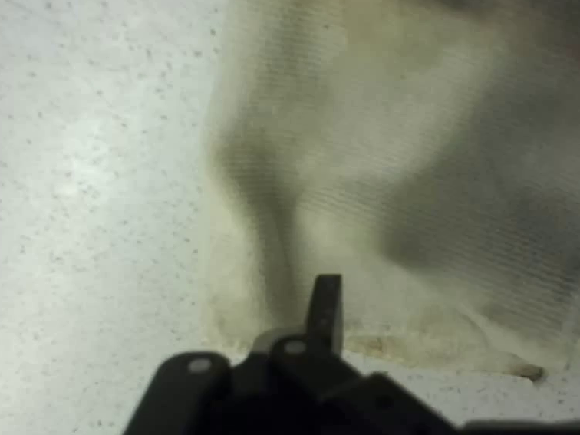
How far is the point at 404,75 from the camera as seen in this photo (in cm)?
16.1

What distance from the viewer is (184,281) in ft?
0.772

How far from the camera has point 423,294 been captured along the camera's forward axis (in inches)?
7.46

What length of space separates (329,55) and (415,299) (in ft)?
0.286

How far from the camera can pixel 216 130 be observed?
0.556ft

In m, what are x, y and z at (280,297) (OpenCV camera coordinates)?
(-0.003, 0.027, 0.189)

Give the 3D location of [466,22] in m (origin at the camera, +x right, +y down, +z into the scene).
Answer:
(0.048, -0.053, 0.148)

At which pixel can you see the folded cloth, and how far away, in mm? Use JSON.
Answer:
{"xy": [431, 161], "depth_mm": 173}

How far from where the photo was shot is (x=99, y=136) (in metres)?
0.211

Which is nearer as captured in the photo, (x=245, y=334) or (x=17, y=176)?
(x=245, y=334)

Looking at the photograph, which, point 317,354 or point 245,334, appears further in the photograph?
point 245,334

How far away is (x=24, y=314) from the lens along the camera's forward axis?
0.854 ft

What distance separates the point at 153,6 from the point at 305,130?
0.062 metres

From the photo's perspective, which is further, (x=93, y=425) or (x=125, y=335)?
(x=93, y=425)

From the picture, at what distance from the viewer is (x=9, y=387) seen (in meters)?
0.285

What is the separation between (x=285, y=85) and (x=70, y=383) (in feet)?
0.615

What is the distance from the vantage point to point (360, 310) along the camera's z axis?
0.665 ft

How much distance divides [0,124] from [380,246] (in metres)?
0.142
